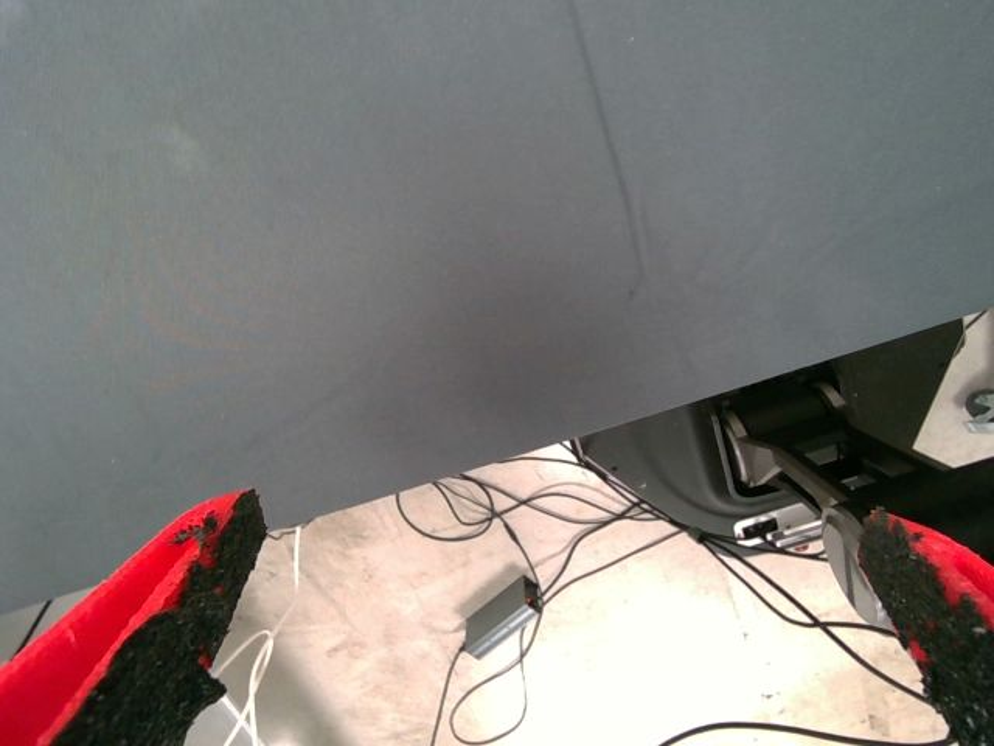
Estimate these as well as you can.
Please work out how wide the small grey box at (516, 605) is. around 0.4 ft
